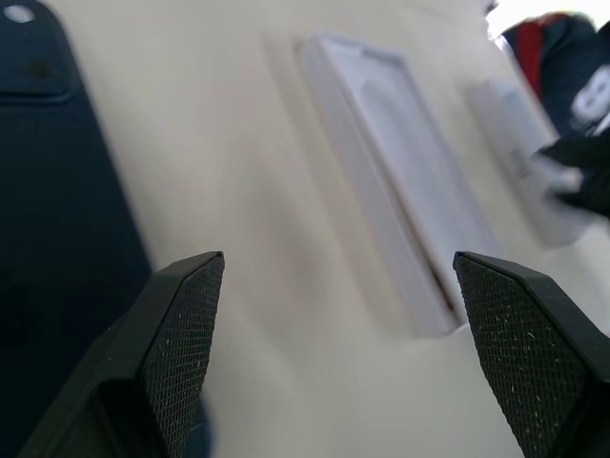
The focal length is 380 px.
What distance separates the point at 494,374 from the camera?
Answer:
82mm
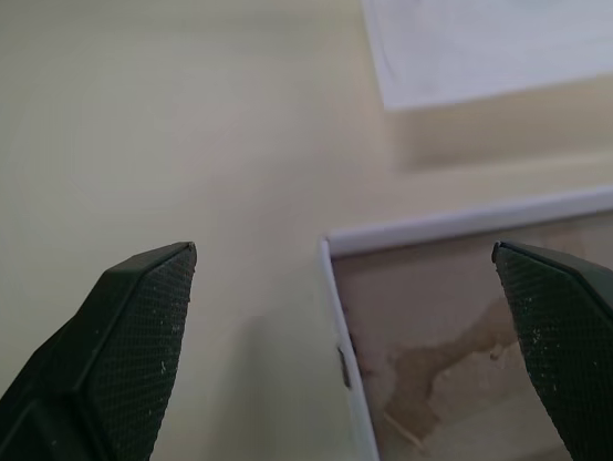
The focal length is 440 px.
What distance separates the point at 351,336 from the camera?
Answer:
124mm
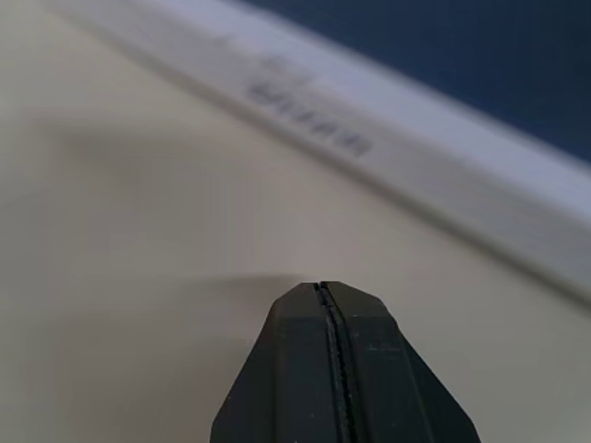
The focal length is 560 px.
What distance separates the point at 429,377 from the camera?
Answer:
69mm
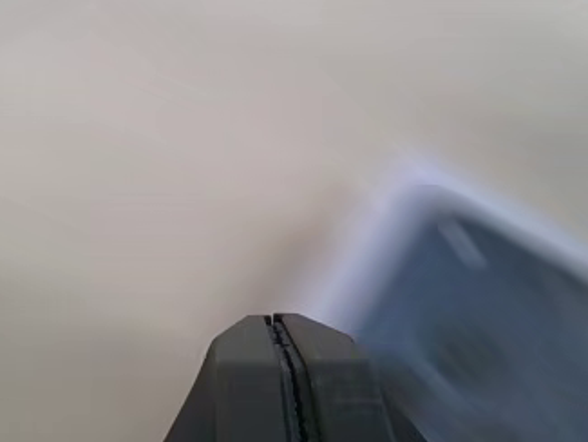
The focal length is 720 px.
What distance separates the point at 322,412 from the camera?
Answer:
67mm
